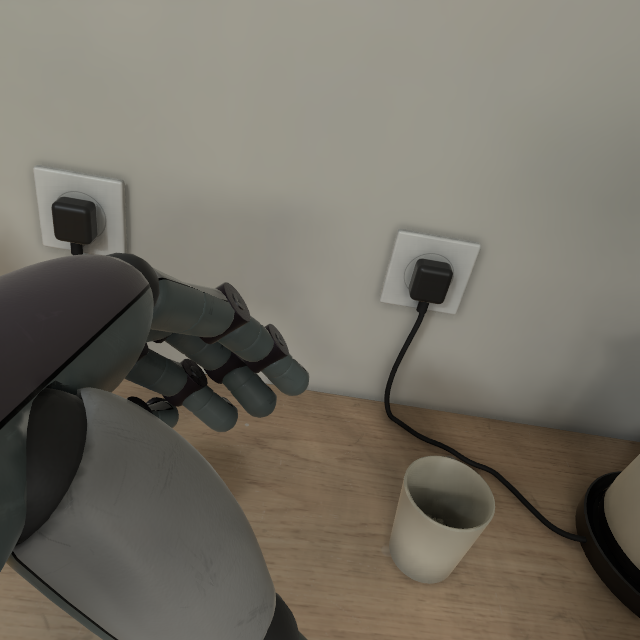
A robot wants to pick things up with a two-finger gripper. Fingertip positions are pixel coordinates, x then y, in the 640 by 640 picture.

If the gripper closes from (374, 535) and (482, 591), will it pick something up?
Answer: No

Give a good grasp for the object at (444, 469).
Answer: [[391, 487], [489, 541]]

